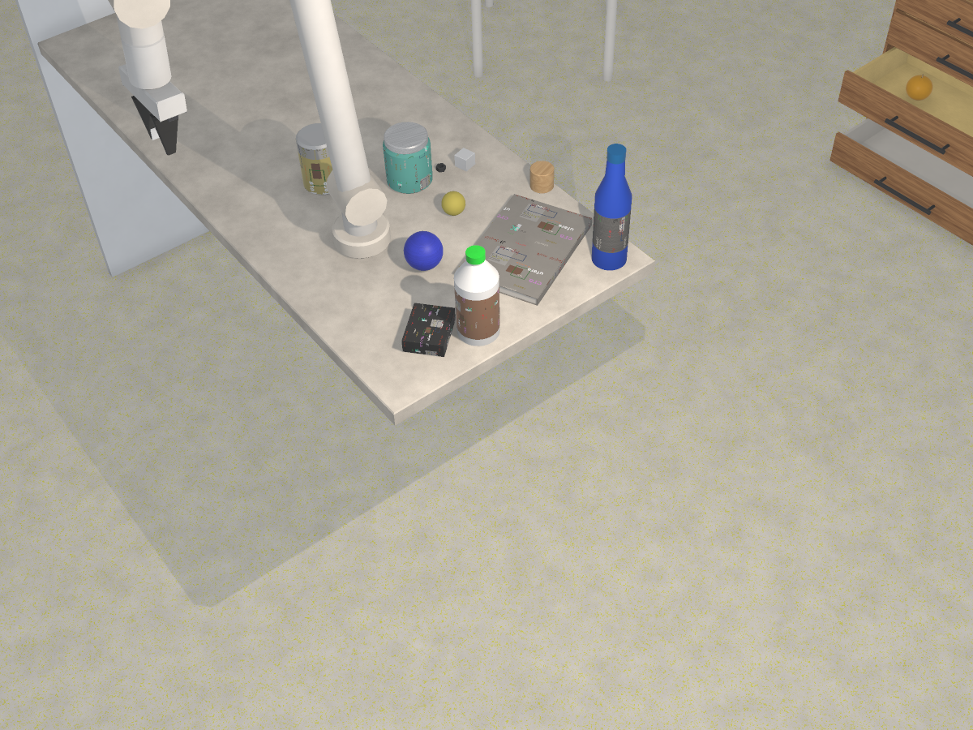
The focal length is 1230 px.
- For this image, determine the depth of the jar @ 407,157. Give it in metres. Answer in JSON.
- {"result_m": 2.15}
- For this image, determine the depth of the bottle @ 612,213. Give it in metres. Answer in JSON.
- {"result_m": 1.98}
- For this image, determine the depth of the ball @ 453,203. Give it in metres. Answer in JSON.
- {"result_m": 2.14}
- For this image, determine the depth of the cube @ 465,159. Give it in metres. Answer in JSON.
- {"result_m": 2.24}
